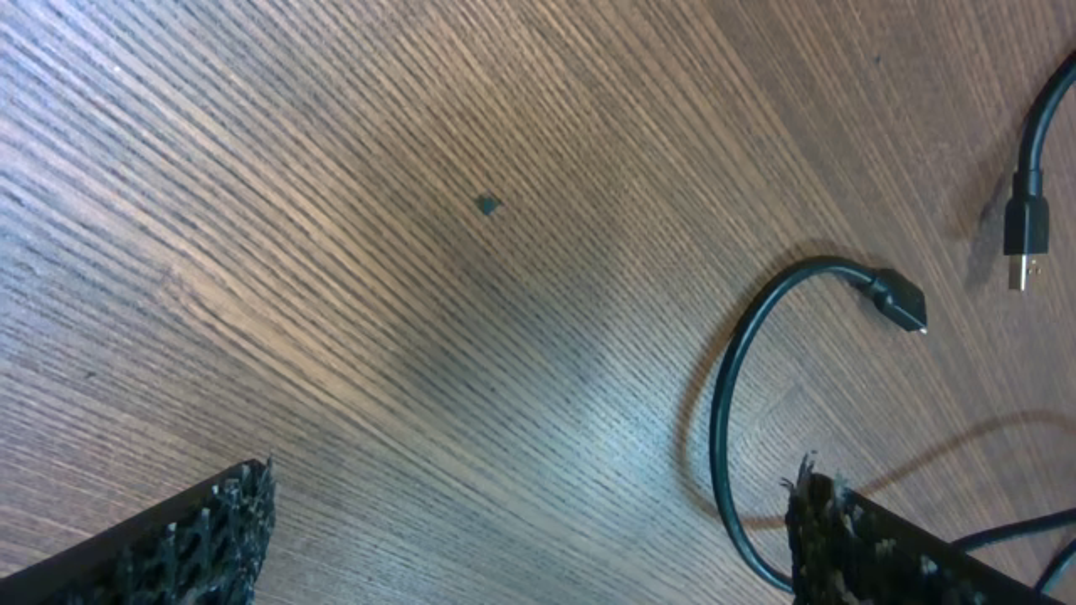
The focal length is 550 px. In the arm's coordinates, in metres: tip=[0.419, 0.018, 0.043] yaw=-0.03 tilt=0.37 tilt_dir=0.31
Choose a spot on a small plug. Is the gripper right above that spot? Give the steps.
Small plug: at (1026, 209)
Spot straight below the gripper: (463, 364)
Error right in the image ~ 0.192 m
Error up in the image ~ 0.036 m
Image right, in the arm's axes = (cos(yaw), sin(yaw)) = (cos(-0.03), sin(-0.03)) = (1.000, -0.030)
Image up, in the arm's axes = (-sin(yaw), cos(yaw)) = (0.030, 1.000)
Move = error right * image right + error up * image up = 0.192 * (1.000, -0.030) + 0.036 * (0.030, 1.000) = (0.193, 0.030) m
Target = tip + move = (0.419, 0.018) + (0.193, 0.030) = (0.612, 0.048) m
Length of the move = sqrt(0.193**2 + 0.030**2) = 0.195 m
Lined up (within 0.02 m)? 0.195 >= 0.02, so no
